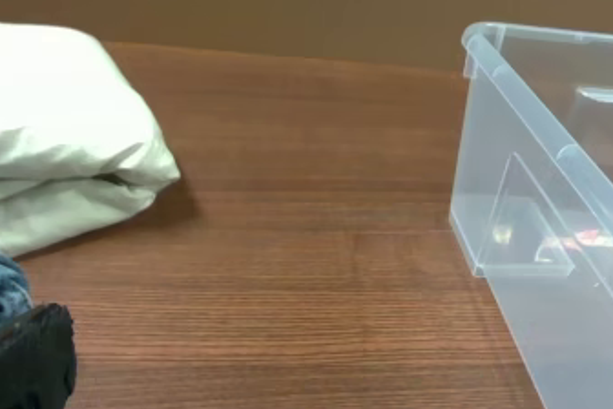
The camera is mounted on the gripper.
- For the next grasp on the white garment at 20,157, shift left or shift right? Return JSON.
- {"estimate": "left"}
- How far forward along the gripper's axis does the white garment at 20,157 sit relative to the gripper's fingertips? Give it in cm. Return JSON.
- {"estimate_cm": 20.0}
